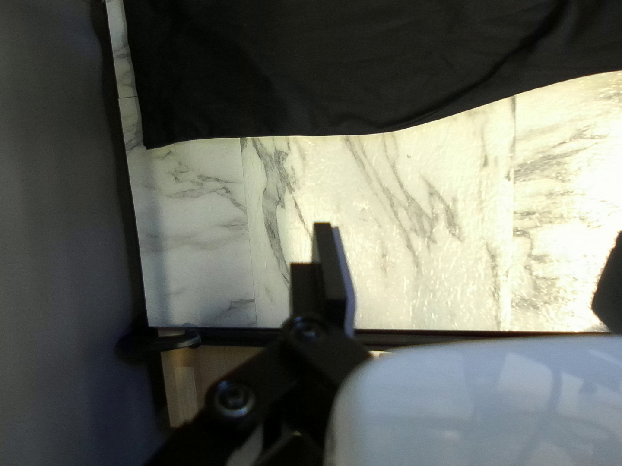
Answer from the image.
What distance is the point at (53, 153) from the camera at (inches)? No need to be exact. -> Approximately 20 in
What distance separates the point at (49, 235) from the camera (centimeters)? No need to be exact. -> Approximately 49 cm
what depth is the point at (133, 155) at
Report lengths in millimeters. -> Approximately 589 mm
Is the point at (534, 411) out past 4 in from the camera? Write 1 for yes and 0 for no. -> 0
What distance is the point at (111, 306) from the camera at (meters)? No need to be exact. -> Approximately 0.59 m
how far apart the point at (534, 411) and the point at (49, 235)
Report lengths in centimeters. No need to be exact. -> Approximately 53 cm
